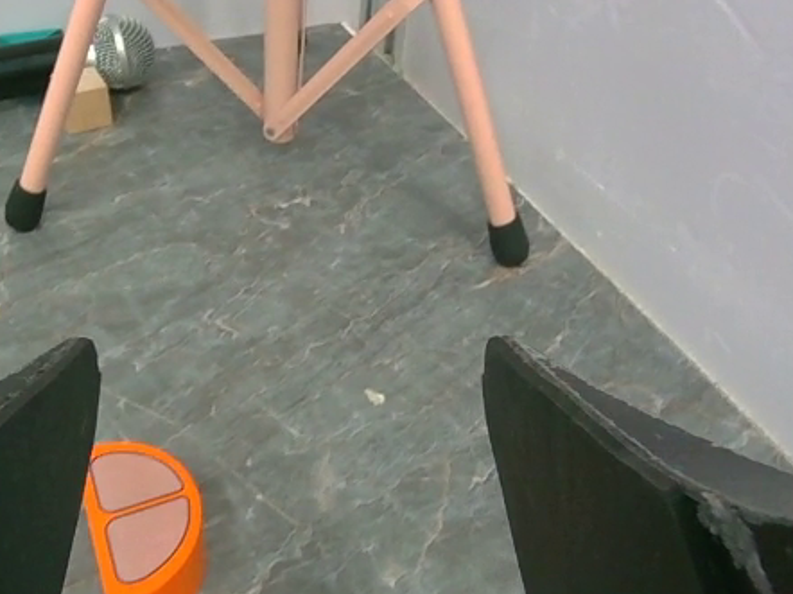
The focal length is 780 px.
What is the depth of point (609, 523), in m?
0.09
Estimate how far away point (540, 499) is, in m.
0.11
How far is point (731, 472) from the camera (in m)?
0.09
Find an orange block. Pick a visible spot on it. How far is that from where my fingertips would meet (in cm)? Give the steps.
Where the fingertips would meet: pixel (293, 354), depth ≈ 14.9 cm
Orange block: pixel (142, 503), depth ≈ 26.7 cm
Ahead = object depth − fingertip depth = 26.7 − 14.9 = 11.8 cm
Right of the fingertips ≈ -5.3 cm
Down from the fingertips ≈ 6.5 cm
Total distance = √(ahead² + right² + down²) = √(11.8² + (-5.3)² + 6.5²) = 14.5 cm
